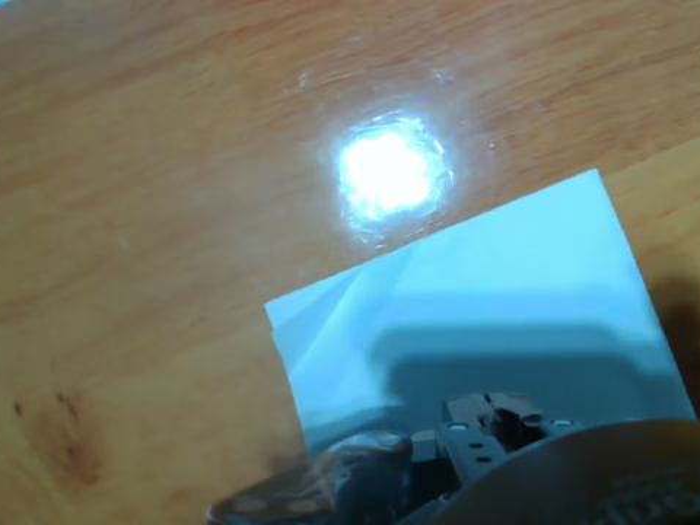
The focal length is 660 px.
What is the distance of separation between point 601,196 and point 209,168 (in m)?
0.161

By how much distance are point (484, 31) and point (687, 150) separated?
95 mm

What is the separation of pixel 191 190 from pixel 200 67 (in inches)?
2.00

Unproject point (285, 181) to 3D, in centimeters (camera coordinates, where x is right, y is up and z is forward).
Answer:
(-2.7, 3.4, 27.5)

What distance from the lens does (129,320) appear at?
0.280 metres

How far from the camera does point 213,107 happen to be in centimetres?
27.7

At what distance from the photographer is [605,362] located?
0.264 m

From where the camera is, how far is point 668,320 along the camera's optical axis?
264 mm

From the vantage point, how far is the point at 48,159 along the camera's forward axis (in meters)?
0.282

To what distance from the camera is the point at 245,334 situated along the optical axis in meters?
0.277

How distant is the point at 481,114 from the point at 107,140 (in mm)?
156

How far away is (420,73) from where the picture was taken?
27.1 centimetres

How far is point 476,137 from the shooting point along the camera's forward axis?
0.270 m

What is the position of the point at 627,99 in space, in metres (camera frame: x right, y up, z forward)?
(0.112, 0.066, 0.265)

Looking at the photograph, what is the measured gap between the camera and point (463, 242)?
267 millimetres

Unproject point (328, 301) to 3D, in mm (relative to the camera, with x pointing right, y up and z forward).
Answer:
(-9, -16, 274)

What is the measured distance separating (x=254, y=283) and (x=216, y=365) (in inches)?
1.49

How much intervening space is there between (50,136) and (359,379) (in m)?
0.164
